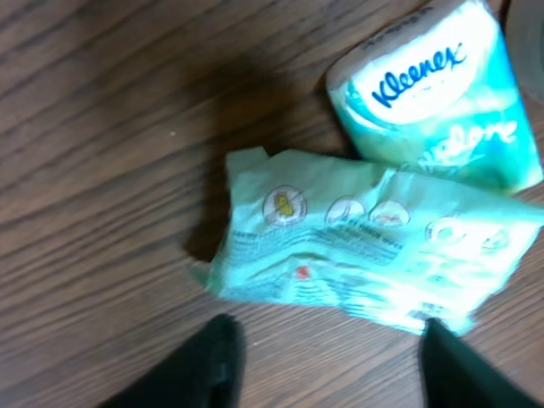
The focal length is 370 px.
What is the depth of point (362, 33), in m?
0.128
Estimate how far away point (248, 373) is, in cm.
20.0
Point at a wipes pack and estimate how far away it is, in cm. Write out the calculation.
Location: (425, 96)
Edges: (349, 134), (515, 83)
Span in pixels = √((515 - 349)² + (134 - 83)²) = 174 px
Actual span ≈ 5.8 cm
Distance = focal length × actual span / span in pixels = 370 × 5.8 / 174 = 12.3 cm
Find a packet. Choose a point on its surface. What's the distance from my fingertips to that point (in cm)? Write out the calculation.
Where the fingertips would meet: at (323, 335), depth ≈ 9.5 cm
Packet: at (373, 239), depth ≈ 12.0 cm
Forward = object depth - fingertip depth = 12.0 - 9.5 = 2.5 cm
Right of the fingertips ≈ 1.6 cm
Down from the fingertips ≈ -2.2 cm
Straight-line distance = √(forward² + right² + down²) = √(2.5² + 1.6² + (-2.2)²) = 3.7 cm
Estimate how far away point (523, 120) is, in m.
0.130
